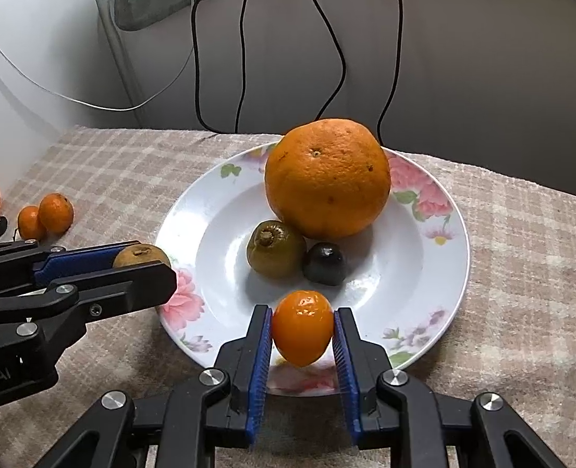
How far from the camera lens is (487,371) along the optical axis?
131 millimetres

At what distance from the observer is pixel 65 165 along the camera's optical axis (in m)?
0.35

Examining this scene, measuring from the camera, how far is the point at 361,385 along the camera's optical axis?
74 mm

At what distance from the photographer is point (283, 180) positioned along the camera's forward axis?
169 mm

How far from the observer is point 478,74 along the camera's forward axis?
0.28 meters

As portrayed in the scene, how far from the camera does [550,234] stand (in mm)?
179

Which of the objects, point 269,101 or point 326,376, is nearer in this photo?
point 326,376

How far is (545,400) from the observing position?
109 millimetres

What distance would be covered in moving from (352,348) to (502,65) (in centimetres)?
34.7

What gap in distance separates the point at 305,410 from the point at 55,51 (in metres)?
0.59

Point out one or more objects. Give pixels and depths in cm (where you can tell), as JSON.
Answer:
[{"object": "green-brown fruit", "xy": [275, 249], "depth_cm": 16.6}, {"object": "dark berry", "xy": [0, 224]}, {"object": "small kumquat", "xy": [302, 335], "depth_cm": 10.8}, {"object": "brown longan", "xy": [139, 257], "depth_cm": 12.9}, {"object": "white floral plate", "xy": [400, 282], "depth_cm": 16.4}, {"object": "dark round fruit", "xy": [323, 262], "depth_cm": 16.6}]

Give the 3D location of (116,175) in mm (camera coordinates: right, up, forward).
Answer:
(-179, 61, 297)

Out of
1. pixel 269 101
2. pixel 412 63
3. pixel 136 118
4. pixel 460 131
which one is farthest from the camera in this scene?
pixel 136 118

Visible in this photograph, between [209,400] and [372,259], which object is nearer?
[209,400]

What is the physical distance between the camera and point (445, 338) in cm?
14.9

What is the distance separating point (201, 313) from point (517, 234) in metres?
0.21

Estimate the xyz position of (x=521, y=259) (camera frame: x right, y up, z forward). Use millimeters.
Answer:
(154, -17, 171)

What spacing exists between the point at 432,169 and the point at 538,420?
0.665ft
